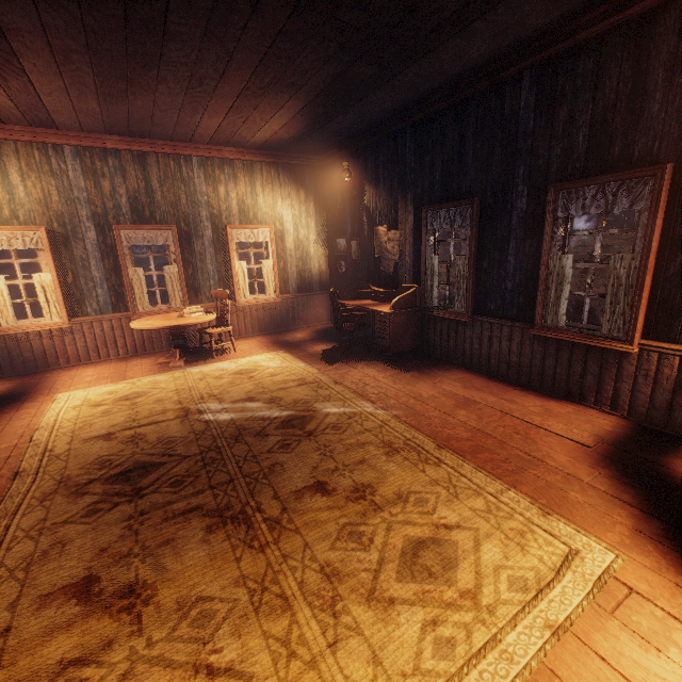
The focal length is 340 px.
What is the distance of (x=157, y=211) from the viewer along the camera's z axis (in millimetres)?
6539

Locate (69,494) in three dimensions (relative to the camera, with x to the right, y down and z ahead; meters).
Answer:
(-2.20, 1.25, 2.77)

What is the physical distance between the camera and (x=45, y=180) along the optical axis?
5656mm

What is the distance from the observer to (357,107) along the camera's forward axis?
520cm

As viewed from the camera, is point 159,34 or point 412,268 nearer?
point 159,34

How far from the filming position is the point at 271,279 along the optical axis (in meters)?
7.89

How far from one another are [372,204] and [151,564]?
21.0 feet

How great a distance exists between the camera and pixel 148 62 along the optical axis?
375cm

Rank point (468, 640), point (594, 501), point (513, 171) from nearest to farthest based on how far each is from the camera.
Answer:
1. point (468, 640)
2. point (594, 501)
3. point (513, 171)

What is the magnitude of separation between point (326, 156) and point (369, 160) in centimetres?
157

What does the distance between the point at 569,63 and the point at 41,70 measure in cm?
574

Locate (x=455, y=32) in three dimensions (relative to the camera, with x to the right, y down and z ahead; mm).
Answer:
(1167, -3143, 3475)

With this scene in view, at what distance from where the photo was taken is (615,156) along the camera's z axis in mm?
3344

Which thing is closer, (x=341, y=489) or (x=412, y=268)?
(x=341, y=489)

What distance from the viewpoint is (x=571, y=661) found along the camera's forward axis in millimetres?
1571

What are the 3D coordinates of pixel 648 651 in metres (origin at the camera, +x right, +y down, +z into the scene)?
(1.44, 1.45, 1.59)

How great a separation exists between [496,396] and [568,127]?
10.1ft

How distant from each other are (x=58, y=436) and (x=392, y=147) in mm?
6367

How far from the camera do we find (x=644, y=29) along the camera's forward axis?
3020 mm

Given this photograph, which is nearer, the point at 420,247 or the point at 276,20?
the point at 276,20

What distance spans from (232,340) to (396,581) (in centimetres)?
542

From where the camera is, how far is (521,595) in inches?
72.4

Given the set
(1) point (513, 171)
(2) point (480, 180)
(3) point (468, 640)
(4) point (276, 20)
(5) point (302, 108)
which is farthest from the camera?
(5) point (302, 108)
